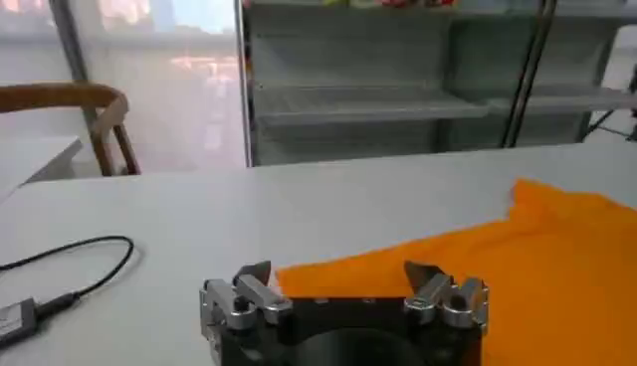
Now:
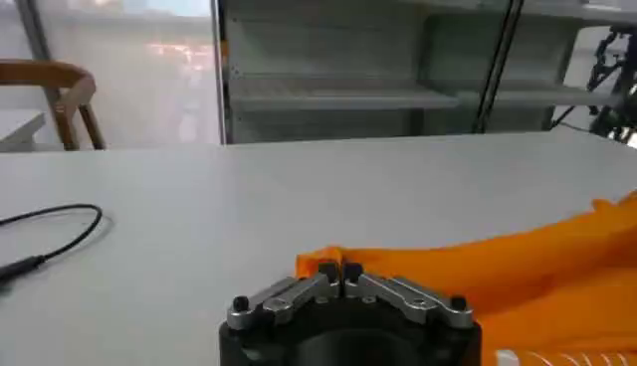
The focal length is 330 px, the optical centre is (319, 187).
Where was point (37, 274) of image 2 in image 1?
[75, 309]
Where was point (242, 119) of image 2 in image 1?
[266, 134]
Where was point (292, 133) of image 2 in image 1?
[316, 145]
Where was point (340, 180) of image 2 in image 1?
[368, 204]
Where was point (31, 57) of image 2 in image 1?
[70, 78]
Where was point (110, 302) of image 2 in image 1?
[141, 343]
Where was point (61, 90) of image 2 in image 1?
[97, 110]
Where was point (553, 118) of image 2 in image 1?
[591, 123]
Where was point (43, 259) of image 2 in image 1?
[78, 295]
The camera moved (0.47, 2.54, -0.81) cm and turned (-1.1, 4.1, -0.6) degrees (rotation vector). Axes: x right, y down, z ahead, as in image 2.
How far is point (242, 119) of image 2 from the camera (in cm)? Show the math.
Same point in image 1: (266, 134)
Lens distortion: small
With the camera's turn undone = (266, 134) rotated by (1.1, -4.1, 0.6) degrees = (242, 126)
Disparity in y = 126 - 119 = 7 px, too small to triangulate
Estimated depth ~ 143.0 cm
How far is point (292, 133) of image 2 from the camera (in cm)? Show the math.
Same point in image 1: (316, 145)
Lens distortion: small
With the camera's turn undone = (316, 145) rotated by (1.1, -4.1, 0.6) degrees = (293, 138)
Disparity in y = 138 - 133 = 5 px, too small to triangulate
Estimated depth ~ 152.2 cm
